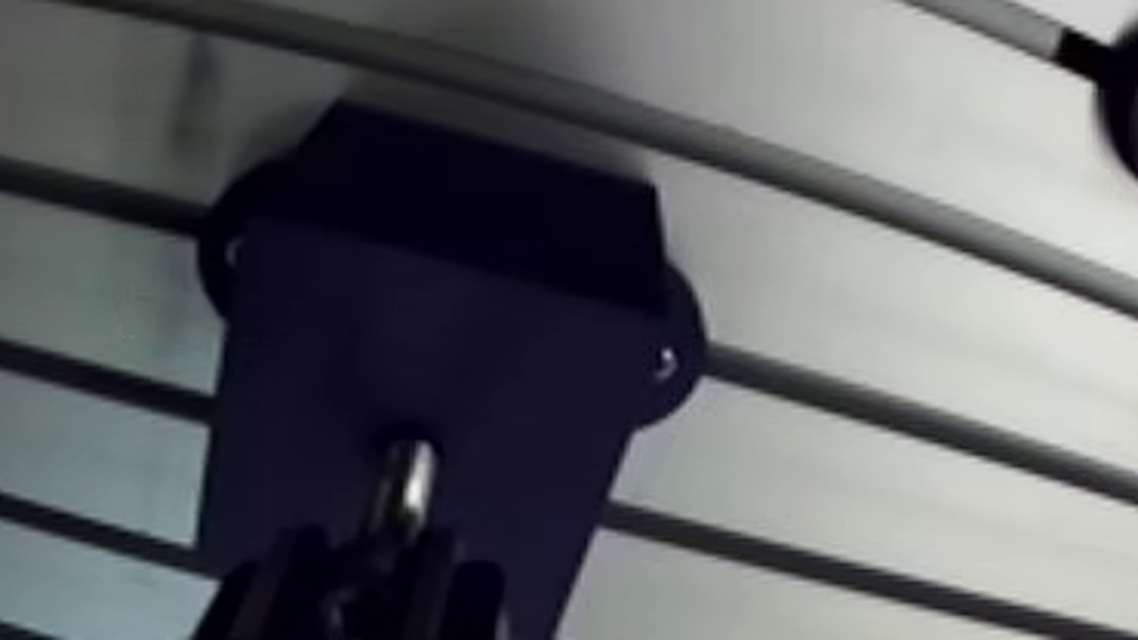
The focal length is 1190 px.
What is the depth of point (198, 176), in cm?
25.5
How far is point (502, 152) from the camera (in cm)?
24.5
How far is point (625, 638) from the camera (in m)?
0.326
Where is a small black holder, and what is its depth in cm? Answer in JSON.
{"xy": [453, 300], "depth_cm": 19.6}
